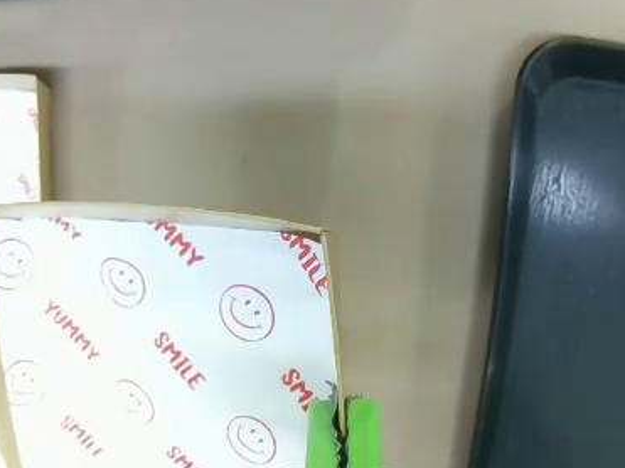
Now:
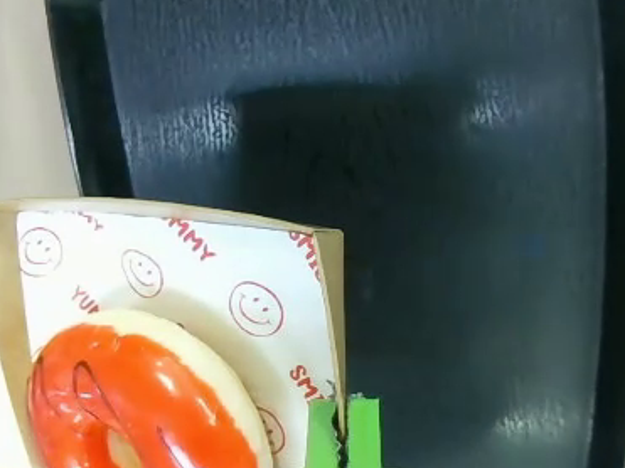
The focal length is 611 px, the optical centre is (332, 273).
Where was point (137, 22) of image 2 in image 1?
[570, 128]
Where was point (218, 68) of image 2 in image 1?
out of view
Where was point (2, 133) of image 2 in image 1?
[379, 188]
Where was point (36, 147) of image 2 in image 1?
[419, 213]
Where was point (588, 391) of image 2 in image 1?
out of view
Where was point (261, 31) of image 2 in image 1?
out of view
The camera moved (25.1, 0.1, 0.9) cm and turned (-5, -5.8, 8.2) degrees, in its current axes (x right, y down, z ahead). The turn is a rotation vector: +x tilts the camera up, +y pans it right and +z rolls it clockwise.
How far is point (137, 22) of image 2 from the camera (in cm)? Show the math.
Match in image 1: (570, 128)
Lens distortion: too large to triangulate
Depth by eye ≈ 28.7 cm
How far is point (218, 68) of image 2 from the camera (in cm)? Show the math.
Match in image 1: out of view, so can't triangulate
Depth by eye ≈ 29.0 cm
